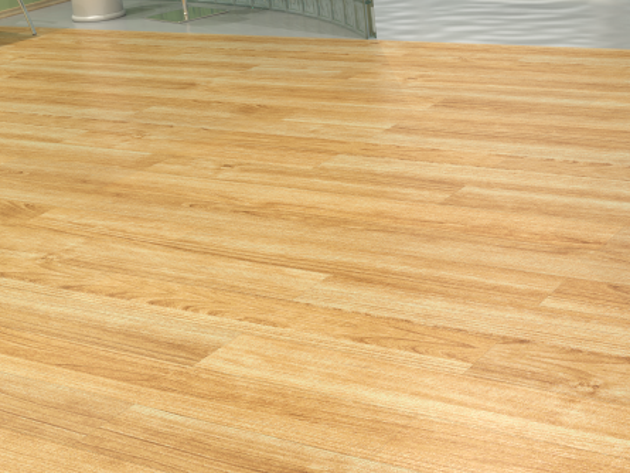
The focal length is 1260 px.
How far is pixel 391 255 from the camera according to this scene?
3.74 metres

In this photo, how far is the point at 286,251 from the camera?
3872 mm

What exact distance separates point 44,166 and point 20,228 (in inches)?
29.6

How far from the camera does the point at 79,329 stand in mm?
3496

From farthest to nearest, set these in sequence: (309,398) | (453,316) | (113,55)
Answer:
(113,55)
(453,316)
(309,398)

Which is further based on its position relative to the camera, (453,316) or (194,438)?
(453,316)

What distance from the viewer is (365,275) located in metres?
3.62

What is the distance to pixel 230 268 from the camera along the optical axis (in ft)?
12.4

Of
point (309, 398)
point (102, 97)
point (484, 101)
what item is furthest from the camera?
point (102, 97)

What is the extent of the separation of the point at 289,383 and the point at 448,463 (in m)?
0.55

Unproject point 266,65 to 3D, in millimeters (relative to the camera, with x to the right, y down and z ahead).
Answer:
(-246, -872, 6405)

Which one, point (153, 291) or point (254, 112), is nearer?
point (153, 291)

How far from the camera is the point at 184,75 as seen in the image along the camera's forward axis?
20.9 ft

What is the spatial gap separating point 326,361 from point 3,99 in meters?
3.66

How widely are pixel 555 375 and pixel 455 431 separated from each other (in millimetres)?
323

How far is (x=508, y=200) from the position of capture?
4074 mm

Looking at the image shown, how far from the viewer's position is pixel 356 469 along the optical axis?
2.64 metres

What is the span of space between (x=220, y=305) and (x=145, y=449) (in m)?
0.77

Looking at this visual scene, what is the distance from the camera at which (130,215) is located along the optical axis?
14.3 ft

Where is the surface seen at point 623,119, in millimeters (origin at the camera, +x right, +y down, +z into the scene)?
(1203, -452, 4804)

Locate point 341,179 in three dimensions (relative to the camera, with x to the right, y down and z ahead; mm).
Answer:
(97, -205, 4486)

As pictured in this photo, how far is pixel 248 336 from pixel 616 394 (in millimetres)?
999

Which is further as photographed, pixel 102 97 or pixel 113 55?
pixel 113 55
